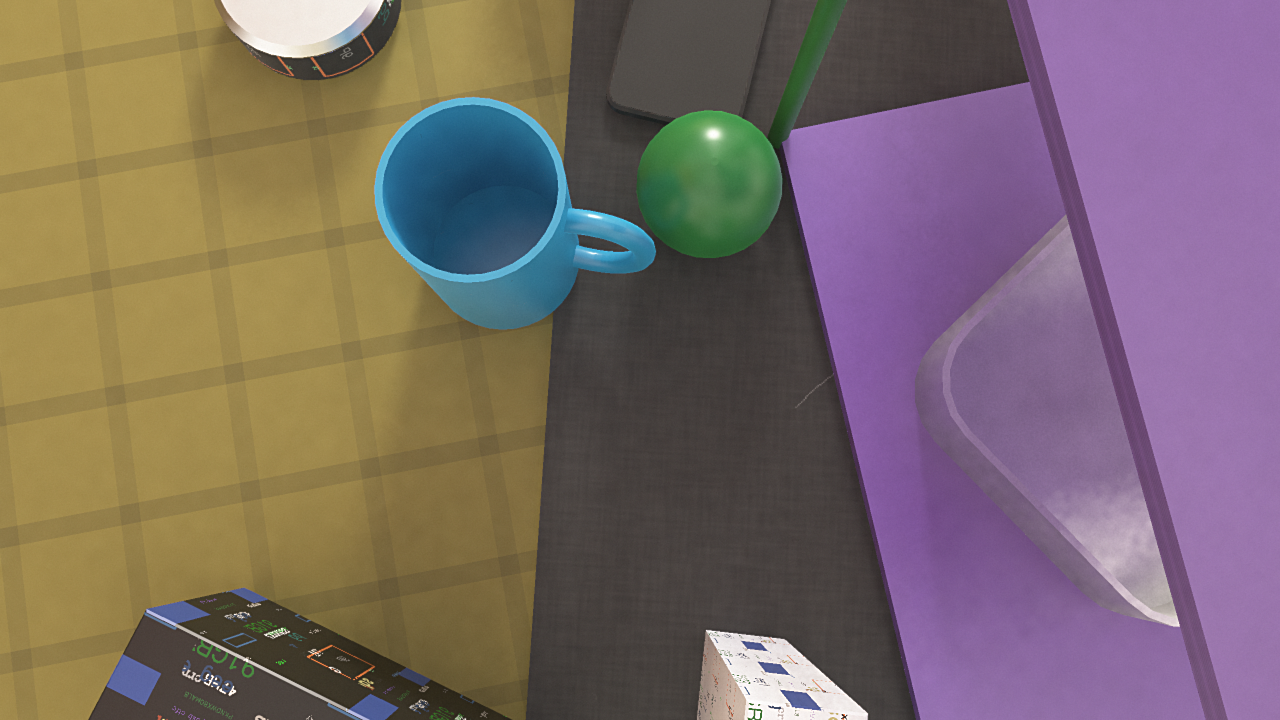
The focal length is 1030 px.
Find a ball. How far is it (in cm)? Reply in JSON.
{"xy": [709, 184], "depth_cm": 44.0}
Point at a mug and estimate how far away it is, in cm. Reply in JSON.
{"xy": [492, 212], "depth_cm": 50.1}
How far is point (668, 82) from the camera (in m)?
0.506
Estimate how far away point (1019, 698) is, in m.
0.467
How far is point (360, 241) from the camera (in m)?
0.505
